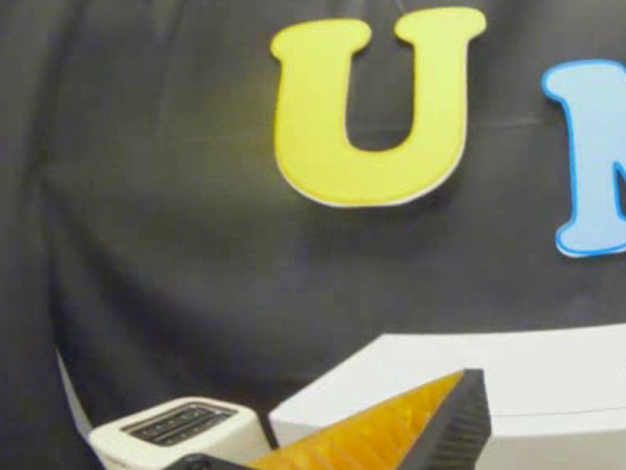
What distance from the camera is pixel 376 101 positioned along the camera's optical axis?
0.763m

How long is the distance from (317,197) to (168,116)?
1.093 feet

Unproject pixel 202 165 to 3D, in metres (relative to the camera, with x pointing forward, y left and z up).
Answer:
(0.846, 0.188, 0.114)

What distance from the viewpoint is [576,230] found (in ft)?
2.149

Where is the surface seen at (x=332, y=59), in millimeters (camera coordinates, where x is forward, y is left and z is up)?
(783, -17, 302)

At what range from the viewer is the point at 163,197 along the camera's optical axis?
2.839 ft

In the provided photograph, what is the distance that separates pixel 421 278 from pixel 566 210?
235 millimetres

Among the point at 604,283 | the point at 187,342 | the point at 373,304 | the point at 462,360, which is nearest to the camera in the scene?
the point at 462,360

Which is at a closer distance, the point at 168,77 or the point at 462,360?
the point at 462,360

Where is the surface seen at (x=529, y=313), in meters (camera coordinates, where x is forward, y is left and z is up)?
(0.677, -0.289, -0.129)

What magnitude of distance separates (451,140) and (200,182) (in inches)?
16.27

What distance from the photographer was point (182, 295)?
33.48 inches

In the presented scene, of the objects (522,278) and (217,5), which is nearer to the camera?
(522,278)

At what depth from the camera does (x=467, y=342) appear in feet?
1.943

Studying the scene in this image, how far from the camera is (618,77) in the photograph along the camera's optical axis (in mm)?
628

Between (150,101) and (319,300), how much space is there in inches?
19.28

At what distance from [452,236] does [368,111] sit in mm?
246

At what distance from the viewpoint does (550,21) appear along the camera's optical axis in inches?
26.53

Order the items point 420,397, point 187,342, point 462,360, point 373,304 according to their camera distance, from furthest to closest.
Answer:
1. point 187,342
2. point 373,304
3. point 462,360
4. point 420,397

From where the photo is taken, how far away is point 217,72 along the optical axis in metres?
0.863

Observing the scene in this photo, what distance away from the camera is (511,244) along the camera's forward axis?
2.252ft

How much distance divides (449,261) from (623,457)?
0.449m
